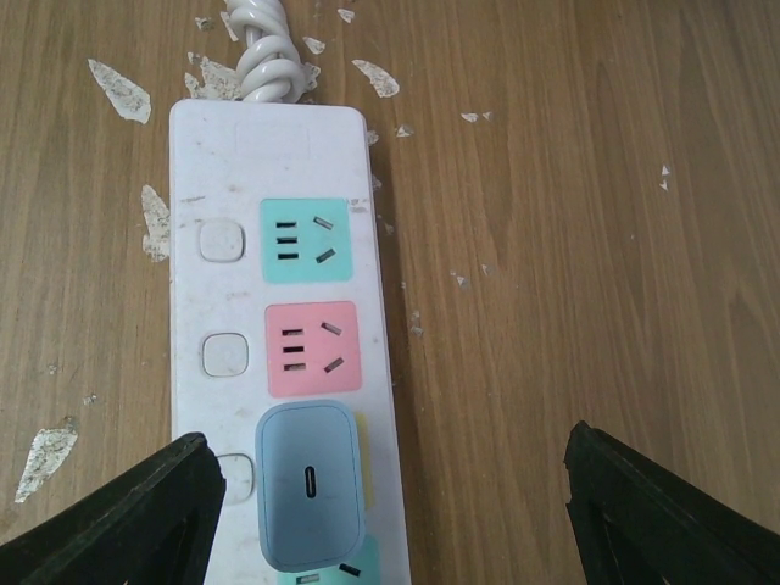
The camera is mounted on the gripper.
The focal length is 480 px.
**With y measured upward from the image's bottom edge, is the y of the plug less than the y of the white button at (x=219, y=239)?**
Yes.

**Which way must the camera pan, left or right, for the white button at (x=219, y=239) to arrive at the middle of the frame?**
Left.

